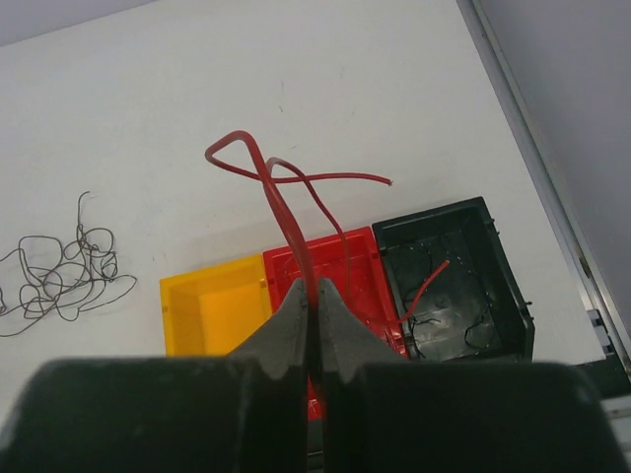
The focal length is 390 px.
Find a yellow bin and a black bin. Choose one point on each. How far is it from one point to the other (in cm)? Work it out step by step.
Yellow bin: pixel (215, 305), depth ≈ 48.2 cm
Black bin: pixel (471, 315), depth ≈ 43.9 cm
Difference in the image plane ≈ 30.5 cm
Depth difference = 48.2 - 43.9 = 4.3 cm
Distance = √(difference in the image plane² + depth difference²) = √(30.5² + 4.3²) = 30.8 cm
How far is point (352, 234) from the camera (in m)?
0.410
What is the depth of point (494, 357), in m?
0.400
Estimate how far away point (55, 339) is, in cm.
50.3
